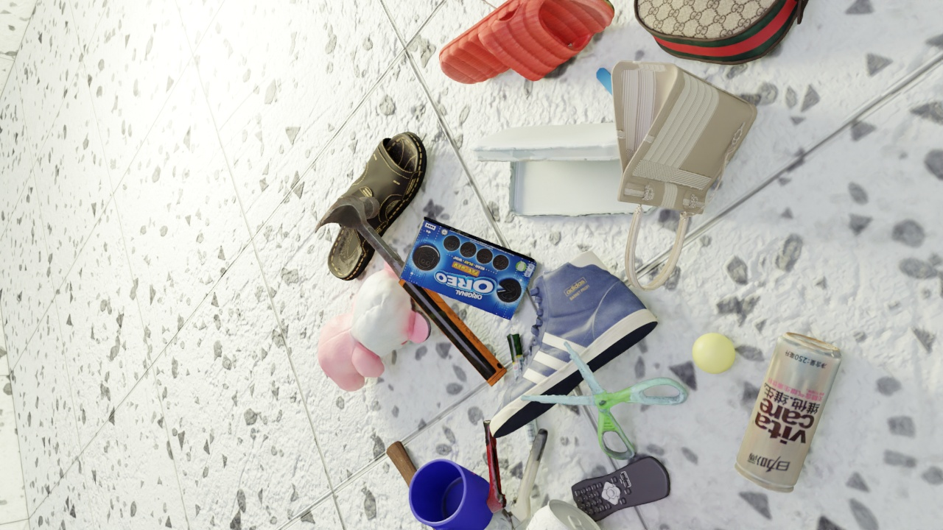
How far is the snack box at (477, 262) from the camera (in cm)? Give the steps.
Opposite edges: (412, 248), (525, 292)
Real span across the view ≈ 14.9 cm
Apparent span = √((525 - 412)² + (292 - 248)²) = 121 px
Focal length ≈ 680 px
Distance = focal length × real span / apparent span = 680 × 14.9 / 121 = 83.7 cm
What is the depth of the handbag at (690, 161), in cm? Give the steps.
Opposite edges: (654, 62), (654, 289)
Real span across the view ≈ 21.4 cm
Apparent span = 289 - 62 = 227 px
Distance = focal length × real span / apparent span = 680 × 21.4 / 227 = 64.1 cm
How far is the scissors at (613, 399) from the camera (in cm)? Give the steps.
Opposite edges: (520, 398), (687, 392)
Real span across the view ≈ 17.4 cm
Apparent span = √((687 - 520)² + (398 - 392)²) = 167 px
Distance = focal length × real span / apparent span = 680 × 17.4 / 167 = 70.9 cm
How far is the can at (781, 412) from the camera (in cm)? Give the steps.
Opposite edges: (814, 338), (761, 486)
Real span across the view ≈ 14.2 cm
Apparent span = √((814 - 761)² + (486 - 338)²) = 157 px
Distance = focal length × real span / apparent span = 680 × 14.2 / 157 = 61.5 cm
